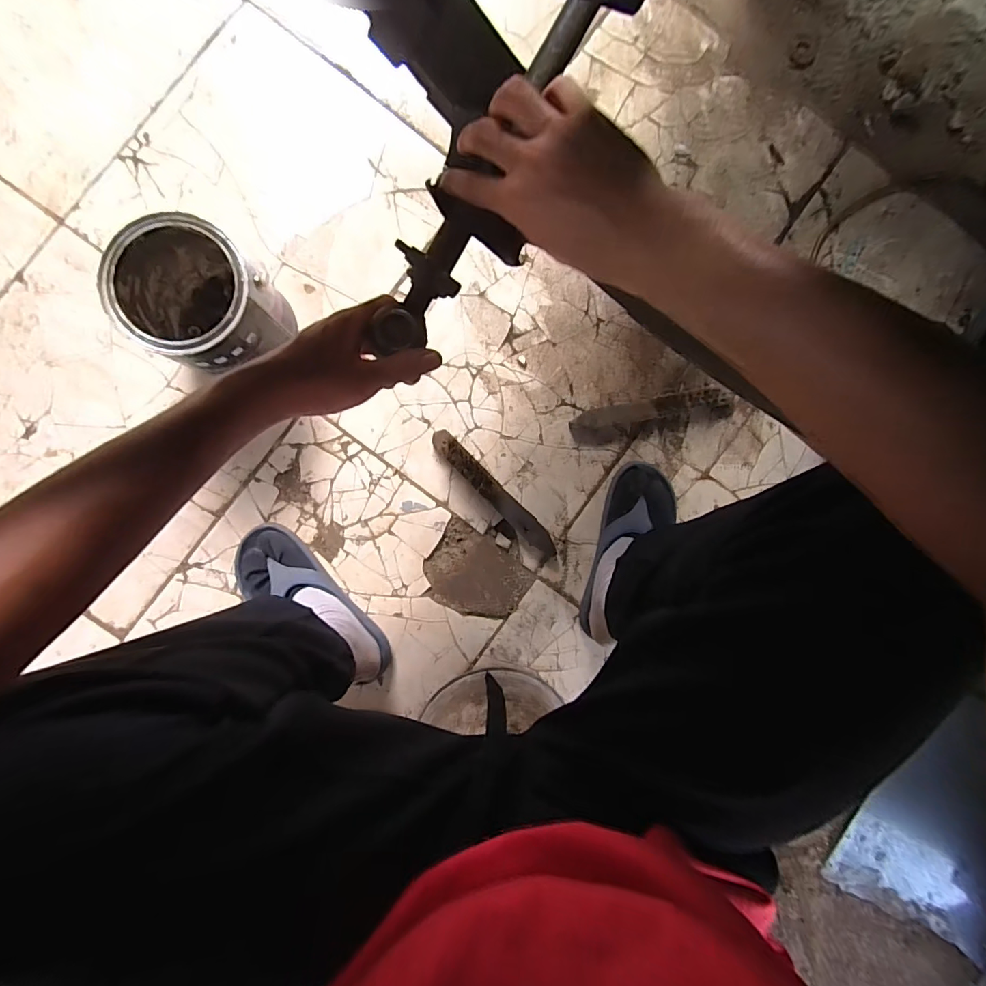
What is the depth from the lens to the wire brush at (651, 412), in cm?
68.3
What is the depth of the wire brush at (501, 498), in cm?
65.5
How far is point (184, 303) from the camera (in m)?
0.507
